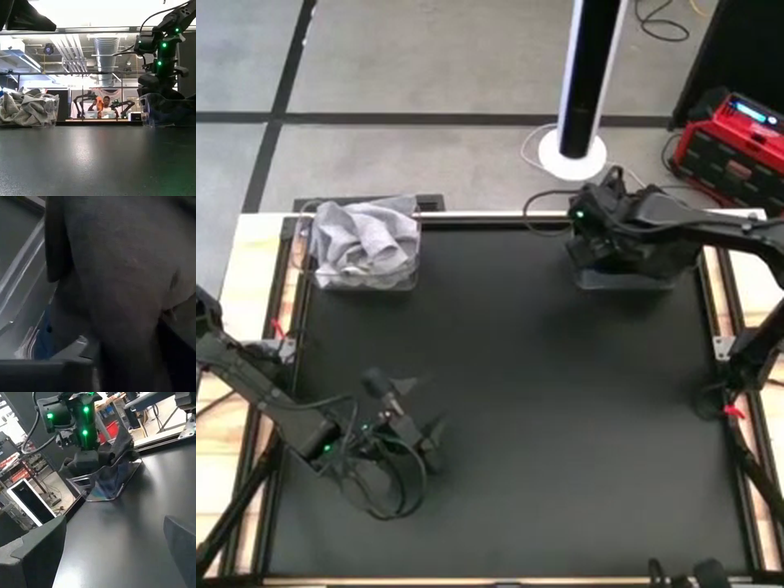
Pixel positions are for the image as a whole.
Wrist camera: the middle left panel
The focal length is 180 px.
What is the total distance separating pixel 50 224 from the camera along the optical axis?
94mm

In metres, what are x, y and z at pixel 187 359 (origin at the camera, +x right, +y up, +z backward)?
(0.035, -0.026, -0.065)

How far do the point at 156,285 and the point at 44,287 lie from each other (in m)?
0.144

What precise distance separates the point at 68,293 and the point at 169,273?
0.195 ft

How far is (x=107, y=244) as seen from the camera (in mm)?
80

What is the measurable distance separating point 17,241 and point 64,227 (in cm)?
13.3

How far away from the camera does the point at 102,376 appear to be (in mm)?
73

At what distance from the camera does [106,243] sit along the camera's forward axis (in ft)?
0.262

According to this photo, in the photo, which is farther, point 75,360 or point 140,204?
point 140,204

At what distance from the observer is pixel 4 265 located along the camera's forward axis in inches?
7.81

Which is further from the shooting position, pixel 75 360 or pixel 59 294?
pixel 59 294

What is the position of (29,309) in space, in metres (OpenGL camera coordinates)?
(-0.071, -0.016, -0.196)

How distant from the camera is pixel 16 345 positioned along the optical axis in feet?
0.622

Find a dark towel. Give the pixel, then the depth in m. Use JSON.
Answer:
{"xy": [123, 277], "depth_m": 0.081}

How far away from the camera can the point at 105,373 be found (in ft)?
0.254

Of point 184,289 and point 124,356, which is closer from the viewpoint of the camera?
point 124,356

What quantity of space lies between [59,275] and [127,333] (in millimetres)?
57

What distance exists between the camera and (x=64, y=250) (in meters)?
0.102

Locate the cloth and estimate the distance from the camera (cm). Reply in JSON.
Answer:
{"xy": [129, 338], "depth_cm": 8.0}
